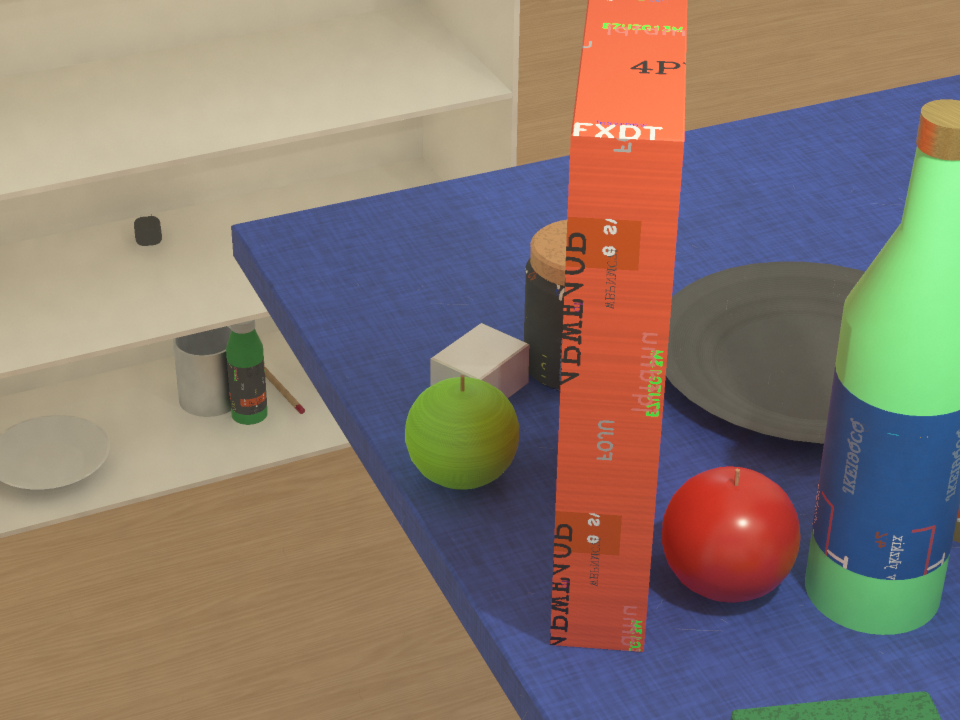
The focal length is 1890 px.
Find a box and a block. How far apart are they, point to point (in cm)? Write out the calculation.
Box: at (617, 316), depth ≈ 90.6 cm
Block: at (484, 360), depth ≈ 119.9 cm
Offset in the image plane ≈ 6.6 cm
Depth offset = 119.9 - 90.6 = 29.3 cm
Total distance = sqrt(offset in the image plane^2 + depth offset^2) = sqrt(6.6^2 + 29.3^2) = 30.0 cm
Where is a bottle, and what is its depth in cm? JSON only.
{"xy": [896, 412], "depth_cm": 95.8}
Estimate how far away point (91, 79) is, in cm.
212.3
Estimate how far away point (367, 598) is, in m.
2.06
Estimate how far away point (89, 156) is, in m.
1.98
